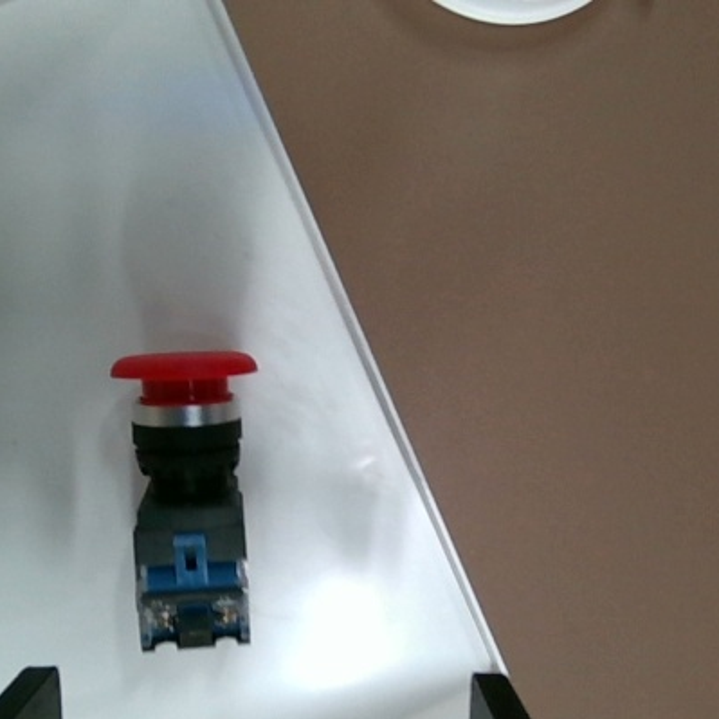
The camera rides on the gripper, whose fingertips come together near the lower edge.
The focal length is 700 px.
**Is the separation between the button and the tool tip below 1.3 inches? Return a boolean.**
false

